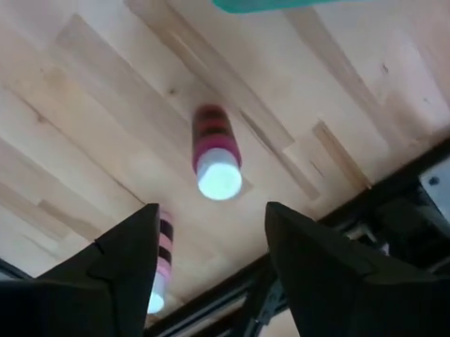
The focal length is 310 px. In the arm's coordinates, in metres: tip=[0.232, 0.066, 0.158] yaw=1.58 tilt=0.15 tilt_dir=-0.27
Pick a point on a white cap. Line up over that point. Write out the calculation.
White cap: pixel (217, 169)
Going straight down, the gripper lands at: (211, 91)
Offset right in the image ≈ 0.002 m
Offset up in the image ≈ -0.020 m
Image right, in the arm's axes = (cos(yaw), sin(yaw)) = (cos(1.58), sin(1.58)) = (-0.009, 1.000)
Image up, in the arm's axes = (-sin(yaw), cos(yaw)) = (-1.000, -0.009)
Move = offset right × image right + offset up × image up = 0.002 × (-0.009, 1.000) + (-0.020) × (-1.000, -0.009) = (0.020, 0.002) m
Goal = tip + move = (0.232, 0.066) + (0.020, 0.002) = (0.252, 0.068) m
Distance to move = √(0.020² + 0.002²) = 0.02010 m
Lined up before the move (within 0.02 m)? 0.02010 ≥ 0.02, so no
